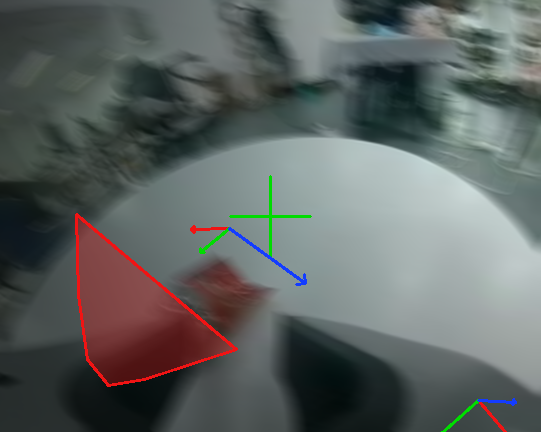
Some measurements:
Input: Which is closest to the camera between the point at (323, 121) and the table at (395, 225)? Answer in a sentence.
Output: The closer one is the table at (395, 225).
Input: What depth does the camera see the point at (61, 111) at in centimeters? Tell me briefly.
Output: Approximately 351 cm.
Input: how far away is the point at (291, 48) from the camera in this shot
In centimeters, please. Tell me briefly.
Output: About 307 cm.
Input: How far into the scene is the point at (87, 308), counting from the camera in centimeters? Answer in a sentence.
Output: It's about 15 cm away.
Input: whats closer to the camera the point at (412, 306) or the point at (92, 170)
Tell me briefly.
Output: The point at (412, 306), it seems.
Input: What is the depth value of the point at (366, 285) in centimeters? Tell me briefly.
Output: Maybe 15 cm.
